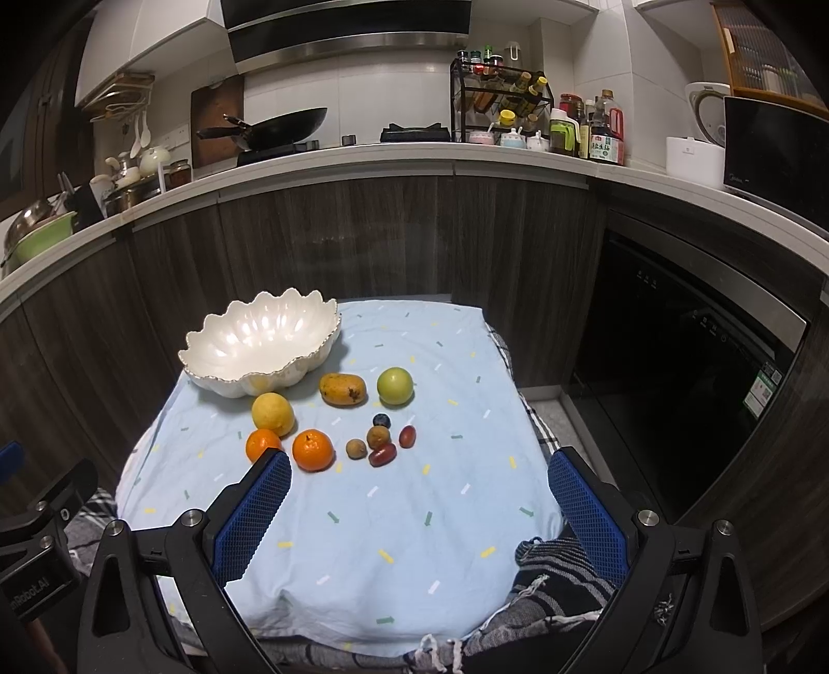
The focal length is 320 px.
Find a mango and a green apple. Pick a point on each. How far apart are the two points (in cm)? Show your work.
Mango: at (343, 389), depth ≈ 39.9 cm
Green apple: at (395, 385), depth ≈ 39.8 cm
Gap in the image plane ≈ 6.7 cm
Depth gap = 39.9 - 39.8 = 0.1 cm
Total distance = √(gap in the image plane² + depth gap²) = √(6.7² + 0.1²) = 6.7 cm
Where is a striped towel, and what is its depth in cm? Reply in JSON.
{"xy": [549, 581], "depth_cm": 17.6}
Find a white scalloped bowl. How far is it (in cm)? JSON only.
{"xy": [259, 337], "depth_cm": 55.1}
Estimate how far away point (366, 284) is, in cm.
78.4
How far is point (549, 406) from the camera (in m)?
1.035
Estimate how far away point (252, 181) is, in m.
0.600
